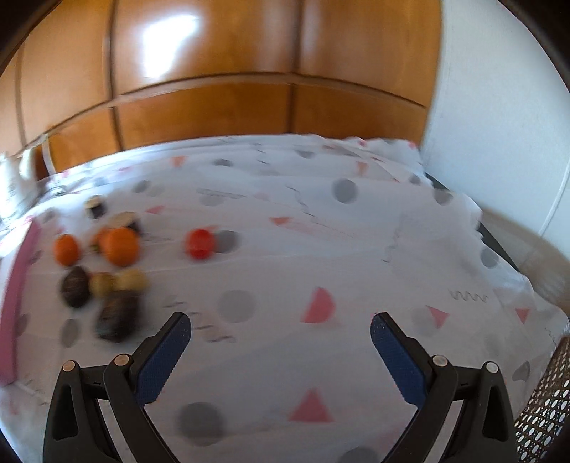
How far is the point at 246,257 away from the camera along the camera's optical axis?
0.21 metres

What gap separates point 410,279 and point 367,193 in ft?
0.39

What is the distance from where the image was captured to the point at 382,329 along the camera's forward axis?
94mm

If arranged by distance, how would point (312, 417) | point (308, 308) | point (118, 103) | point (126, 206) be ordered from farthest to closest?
point (118, 103) → point (126, 206) → point (308, 308) → point (312, 417)

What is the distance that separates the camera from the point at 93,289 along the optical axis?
0.482ft

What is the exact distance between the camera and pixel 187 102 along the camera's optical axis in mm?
341

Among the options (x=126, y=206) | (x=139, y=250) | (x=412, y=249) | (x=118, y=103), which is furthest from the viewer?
(x=118, y=103)

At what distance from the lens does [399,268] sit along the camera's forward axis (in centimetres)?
20.8

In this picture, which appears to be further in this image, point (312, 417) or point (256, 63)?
point (256, 63)

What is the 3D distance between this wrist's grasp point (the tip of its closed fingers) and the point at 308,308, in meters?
0.05

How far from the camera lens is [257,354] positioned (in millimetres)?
141

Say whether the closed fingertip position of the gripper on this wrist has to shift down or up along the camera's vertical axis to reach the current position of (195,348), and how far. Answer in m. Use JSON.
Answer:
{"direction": "down", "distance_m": 0.036}

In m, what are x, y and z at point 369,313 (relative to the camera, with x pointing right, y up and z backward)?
(0.076, -0.055, -0.170)

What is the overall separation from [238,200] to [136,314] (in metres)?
0.20

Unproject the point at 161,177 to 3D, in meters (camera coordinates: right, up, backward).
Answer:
(-0.192, 0.115, -0.306)

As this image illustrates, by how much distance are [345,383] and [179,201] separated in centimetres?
28.6

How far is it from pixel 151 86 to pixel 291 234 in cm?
42.1

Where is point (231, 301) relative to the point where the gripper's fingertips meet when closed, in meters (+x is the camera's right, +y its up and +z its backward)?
(-0.041, -0.007, -0.044)

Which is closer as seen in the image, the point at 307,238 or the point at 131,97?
the point at 307,238

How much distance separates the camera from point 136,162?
34.6cm

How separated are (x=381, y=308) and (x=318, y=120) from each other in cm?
41.7

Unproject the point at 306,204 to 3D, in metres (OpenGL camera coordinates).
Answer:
(0.034, 0.058, -0.281)

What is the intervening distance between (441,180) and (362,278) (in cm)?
48.6

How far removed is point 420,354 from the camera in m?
0.07

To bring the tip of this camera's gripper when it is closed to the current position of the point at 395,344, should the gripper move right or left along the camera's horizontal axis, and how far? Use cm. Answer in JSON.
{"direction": "right", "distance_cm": 4.9}

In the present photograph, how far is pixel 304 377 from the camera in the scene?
13.0 centimetres

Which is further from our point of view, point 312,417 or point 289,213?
point 289,213
